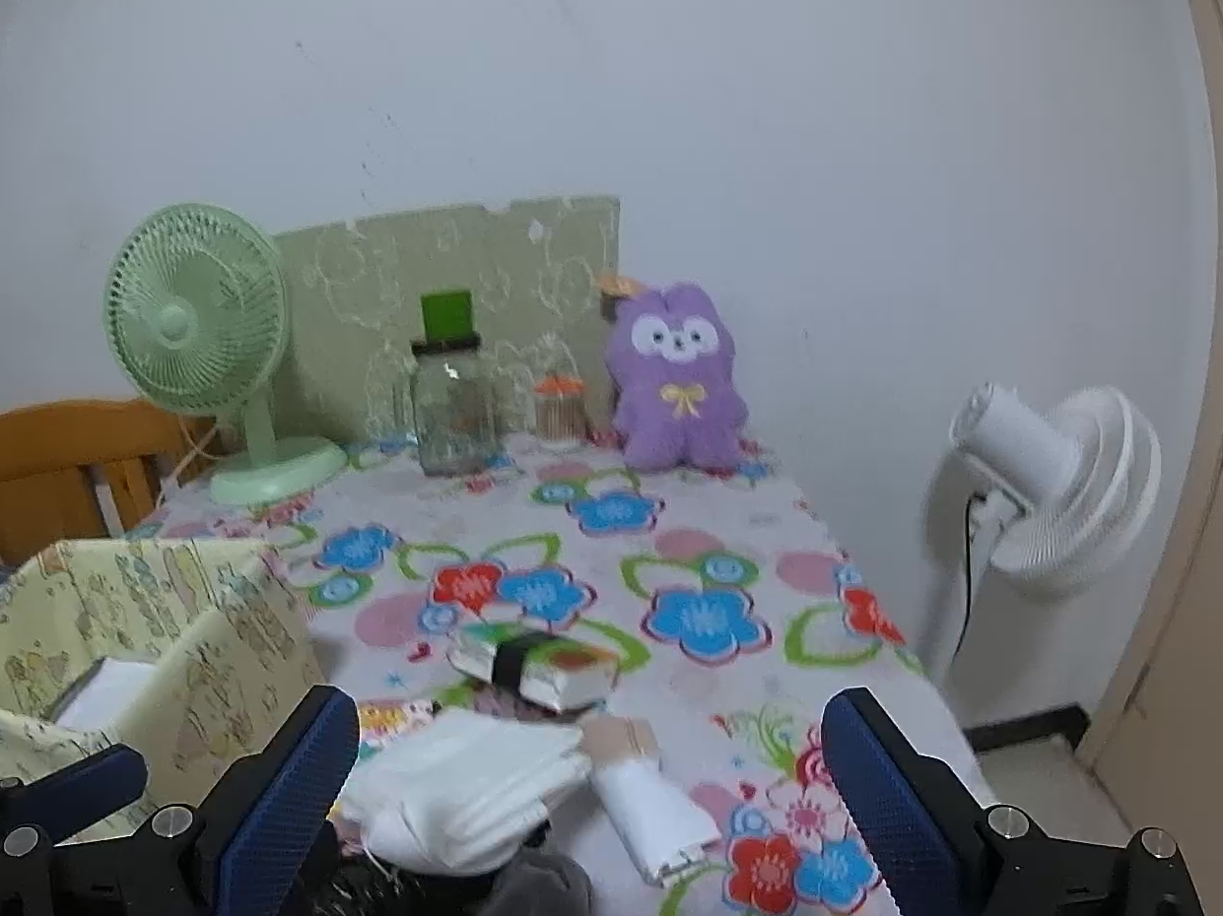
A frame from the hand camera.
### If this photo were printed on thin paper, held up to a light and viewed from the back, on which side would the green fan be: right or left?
right

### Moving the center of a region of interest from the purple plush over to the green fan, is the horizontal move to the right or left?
left

